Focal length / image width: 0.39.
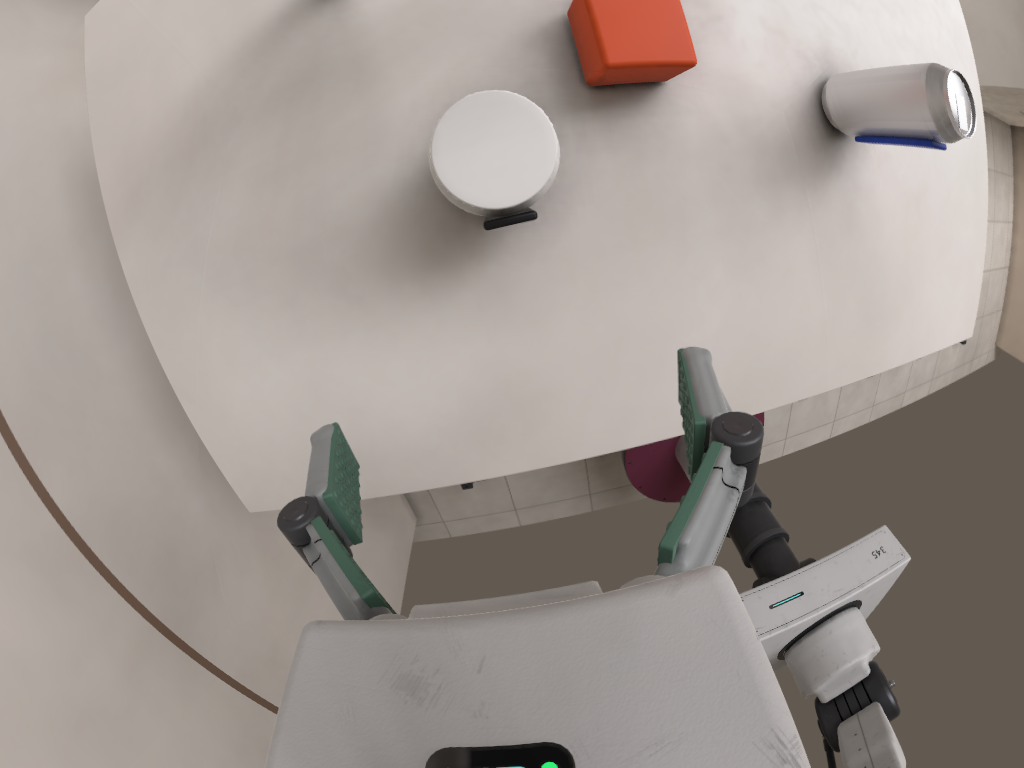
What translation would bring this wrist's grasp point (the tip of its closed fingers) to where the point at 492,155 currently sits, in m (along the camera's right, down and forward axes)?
(-0.007, -0.110, -0.003)

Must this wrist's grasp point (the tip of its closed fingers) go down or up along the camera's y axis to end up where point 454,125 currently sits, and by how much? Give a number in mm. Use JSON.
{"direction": "up", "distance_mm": 123}

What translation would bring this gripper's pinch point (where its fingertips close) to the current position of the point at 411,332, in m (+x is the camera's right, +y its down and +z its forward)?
(-0.072, -0.049, 0.128)

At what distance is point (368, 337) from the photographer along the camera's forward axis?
0.937 ft

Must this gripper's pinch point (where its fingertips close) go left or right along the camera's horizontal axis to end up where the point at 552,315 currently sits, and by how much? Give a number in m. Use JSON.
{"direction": "right", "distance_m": 0.031}

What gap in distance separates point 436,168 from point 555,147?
0.05 meters

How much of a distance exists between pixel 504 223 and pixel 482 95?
6.6 centimetres

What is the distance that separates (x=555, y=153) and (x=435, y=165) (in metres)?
0.05

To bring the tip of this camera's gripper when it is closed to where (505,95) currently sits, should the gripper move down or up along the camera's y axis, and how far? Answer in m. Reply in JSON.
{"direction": "up", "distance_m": 0.135}

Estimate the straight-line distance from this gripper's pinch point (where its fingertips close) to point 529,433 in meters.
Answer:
0.18

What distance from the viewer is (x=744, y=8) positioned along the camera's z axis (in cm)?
16.9

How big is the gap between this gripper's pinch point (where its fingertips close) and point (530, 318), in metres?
0.14

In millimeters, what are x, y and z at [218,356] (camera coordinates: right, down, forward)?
(-255, -24, 285)

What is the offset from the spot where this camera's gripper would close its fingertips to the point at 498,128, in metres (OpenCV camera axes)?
(-0.004, -0.121, -0.009)

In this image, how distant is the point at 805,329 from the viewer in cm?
29.5

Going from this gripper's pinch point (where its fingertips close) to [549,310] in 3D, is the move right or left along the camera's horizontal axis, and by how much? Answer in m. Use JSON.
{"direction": "right", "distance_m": 0.028}

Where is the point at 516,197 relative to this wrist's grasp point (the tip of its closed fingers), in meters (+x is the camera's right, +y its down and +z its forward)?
(0.003, -0.093, 0.006)

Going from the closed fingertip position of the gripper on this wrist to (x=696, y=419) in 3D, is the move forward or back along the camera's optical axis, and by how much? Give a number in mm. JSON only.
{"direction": "back", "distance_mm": 50}

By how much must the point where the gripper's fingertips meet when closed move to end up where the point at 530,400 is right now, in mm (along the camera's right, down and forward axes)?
(16, 2, 158)

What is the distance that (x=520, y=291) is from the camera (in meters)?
0.28
